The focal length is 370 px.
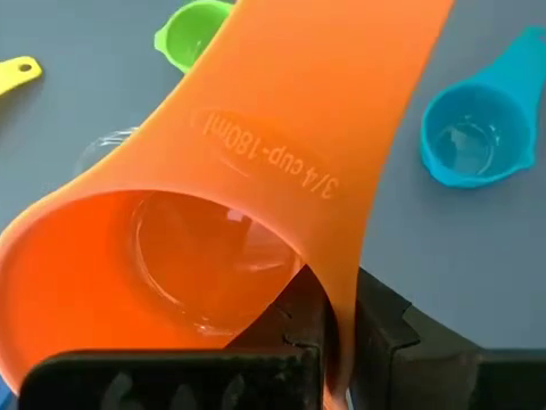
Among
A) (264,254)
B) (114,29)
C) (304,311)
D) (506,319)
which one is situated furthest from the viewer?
(114,29)

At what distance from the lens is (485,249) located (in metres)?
0.272

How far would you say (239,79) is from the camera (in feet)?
0.258

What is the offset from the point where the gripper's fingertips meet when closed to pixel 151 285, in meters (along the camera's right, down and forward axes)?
(-0.057, 0.006, 0.015)

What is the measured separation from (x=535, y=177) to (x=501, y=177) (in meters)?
0.054

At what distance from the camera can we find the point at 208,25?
0.326 metres

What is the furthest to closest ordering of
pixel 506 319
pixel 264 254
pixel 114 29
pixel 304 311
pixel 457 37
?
pixel 114 29 > pixel 457 37 > pixel 506 319 > pixel 264 254 > pixel 304 311

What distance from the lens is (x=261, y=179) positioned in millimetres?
79

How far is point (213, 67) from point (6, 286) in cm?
7.0

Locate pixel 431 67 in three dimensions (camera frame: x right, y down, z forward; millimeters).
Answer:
(135, -117, 305)

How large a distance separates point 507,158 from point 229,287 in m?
0.242

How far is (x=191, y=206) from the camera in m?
0.121

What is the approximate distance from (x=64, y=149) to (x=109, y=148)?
0.159 ft

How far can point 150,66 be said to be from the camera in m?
0.359

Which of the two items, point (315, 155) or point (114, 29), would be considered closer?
point (315, 155)

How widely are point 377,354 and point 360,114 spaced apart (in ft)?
0.163

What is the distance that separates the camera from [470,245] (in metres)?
0.275

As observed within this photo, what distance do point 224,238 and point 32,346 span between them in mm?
58

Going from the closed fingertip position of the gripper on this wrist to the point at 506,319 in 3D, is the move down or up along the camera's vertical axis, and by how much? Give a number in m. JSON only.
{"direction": "down", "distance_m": 0.065}

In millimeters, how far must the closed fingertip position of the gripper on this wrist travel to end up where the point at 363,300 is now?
33

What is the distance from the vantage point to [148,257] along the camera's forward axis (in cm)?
12.3

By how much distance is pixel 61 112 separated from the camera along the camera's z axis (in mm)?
370

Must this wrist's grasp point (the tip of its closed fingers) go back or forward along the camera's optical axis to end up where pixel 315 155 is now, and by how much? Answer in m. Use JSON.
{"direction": "back", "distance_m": 0.028}

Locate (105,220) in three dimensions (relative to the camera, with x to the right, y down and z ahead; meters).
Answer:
(-0.048, 0.004, 0.109)

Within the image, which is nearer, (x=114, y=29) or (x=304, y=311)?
(x=304, y=311)

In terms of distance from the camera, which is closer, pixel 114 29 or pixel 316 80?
pixel 316 80

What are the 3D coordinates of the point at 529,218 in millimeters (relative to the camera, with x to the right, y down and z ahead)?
(198, 10, 270)
